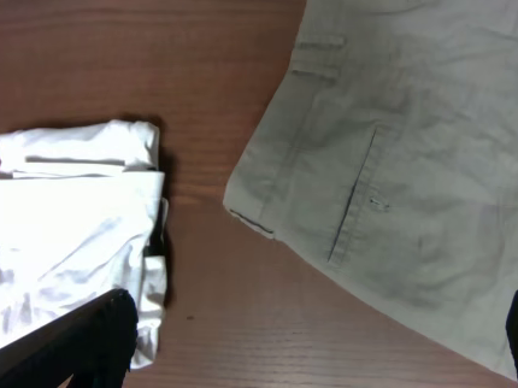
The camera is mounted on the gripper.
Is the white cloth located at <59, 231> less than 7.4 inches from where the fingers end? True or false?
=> False.
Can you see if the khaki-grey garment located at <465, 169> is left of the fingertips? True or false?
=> False.
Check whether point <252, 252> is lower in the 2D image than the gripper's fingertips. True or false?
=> False.
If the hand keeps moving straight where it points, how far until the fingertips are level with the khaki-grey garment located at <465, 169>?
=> 10.4 inches.
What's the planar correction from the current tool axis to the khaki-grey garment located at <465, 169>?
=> Right: 5.6 inches; down: 3.5 inches.
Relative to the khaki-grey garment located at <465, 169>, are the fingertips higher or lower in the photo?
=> Lower.
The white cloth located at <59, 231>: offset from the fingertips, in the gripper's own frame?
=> Left: 8.6 inches; down: 4.7 inches; forward: 8.0 inches.
